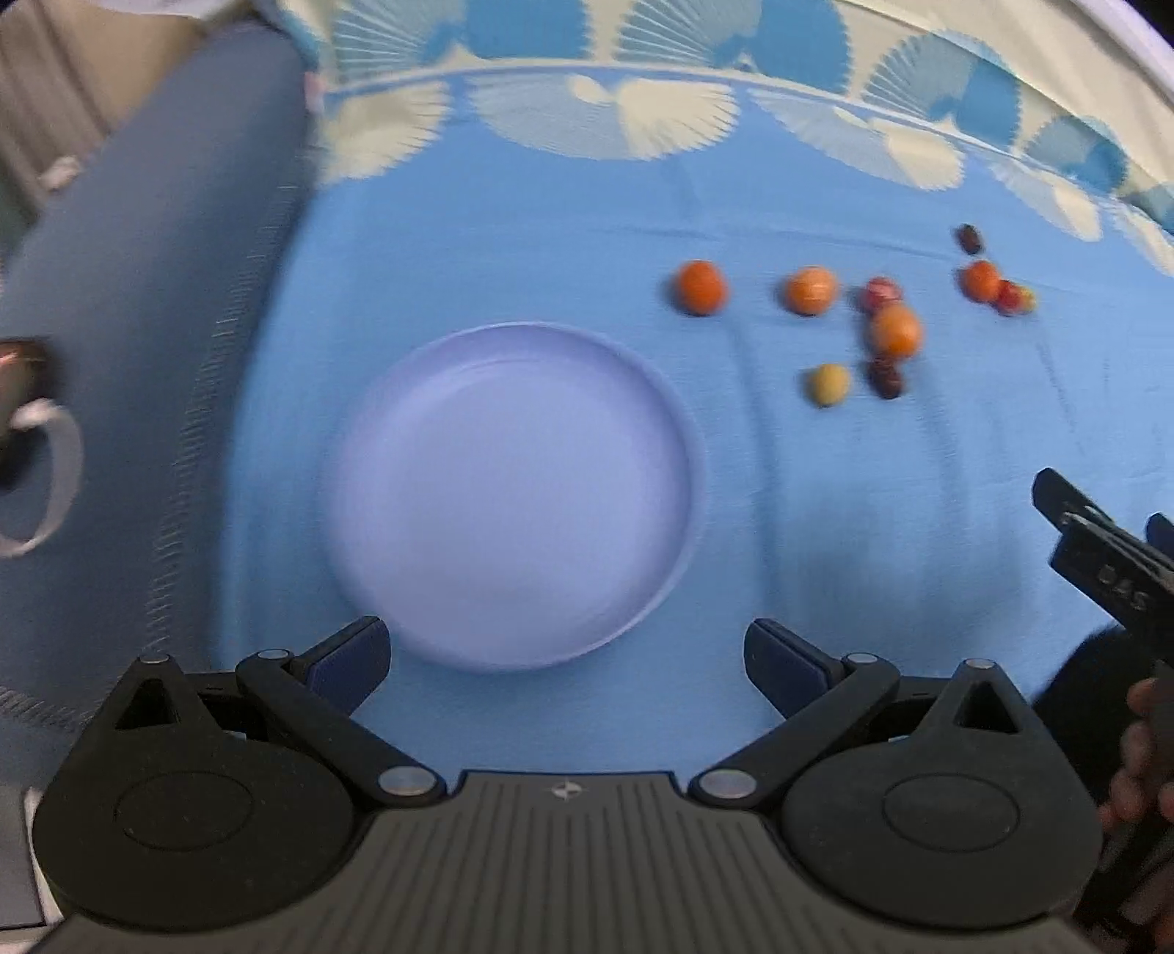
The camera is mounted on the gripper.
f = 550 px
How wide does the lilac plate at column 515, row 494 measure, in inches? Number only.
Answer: 7.7
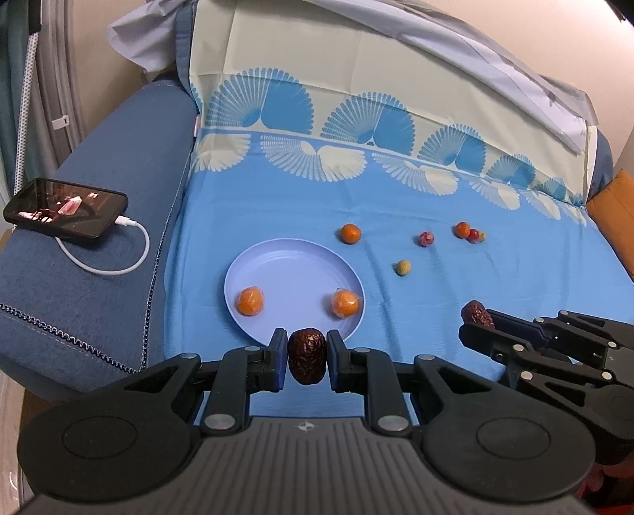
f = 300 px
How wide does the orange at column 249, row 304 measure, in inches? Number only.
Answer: 1.4
